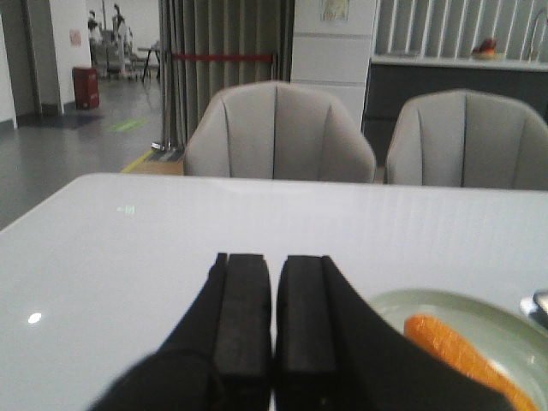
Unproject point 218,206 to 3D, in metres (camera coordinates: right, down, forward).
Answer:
(-0.098, 0.036, 0.734)

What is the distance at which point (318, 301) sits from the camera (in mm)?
93

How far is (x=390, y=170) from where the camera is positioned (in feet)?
3.545

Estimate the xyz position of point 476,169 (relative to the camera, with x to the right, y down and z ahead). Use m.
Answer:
(0.556, -0.048, 1.166)

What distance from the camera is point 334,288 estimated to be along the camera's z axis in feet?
0.309

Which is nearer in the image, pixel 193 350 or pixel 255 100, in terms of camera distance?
pixel 193 350

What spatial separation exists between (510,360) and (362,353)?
39.8 centimetres

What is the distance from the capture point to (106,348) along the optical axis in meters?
0.391

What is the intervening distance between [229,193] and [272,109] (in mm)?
436

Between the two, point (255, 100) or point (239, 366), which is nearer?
point (239, 366)

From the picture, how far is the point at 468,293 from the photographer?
0.504 metres

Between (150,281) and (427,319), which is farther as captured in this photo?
(150,281)

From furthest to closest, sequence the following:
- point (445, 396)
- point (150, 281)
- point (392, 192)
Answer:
point (392, 192), point (150, 281), point (445, 396)

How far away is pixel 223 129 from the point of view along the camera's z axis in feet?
3.588

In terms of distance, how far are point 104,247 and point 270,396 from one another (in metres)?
0.553

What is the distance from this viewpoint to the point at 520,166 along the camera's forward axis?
1120mm

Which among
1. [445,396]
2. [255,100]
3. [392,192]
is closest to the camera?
[445,396]

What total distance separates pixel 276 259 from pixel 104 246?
23.6 centimetres

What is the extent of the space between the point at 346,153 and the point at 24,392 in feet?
2.890

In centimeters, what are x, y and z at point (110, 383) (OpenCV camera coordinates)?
(-13.7, 16.3, 35.2)

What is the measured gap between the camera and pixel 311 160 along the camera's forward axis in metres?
1.137

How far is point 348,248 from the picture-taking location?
601mm

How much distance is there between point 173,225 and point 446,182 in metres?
0.821
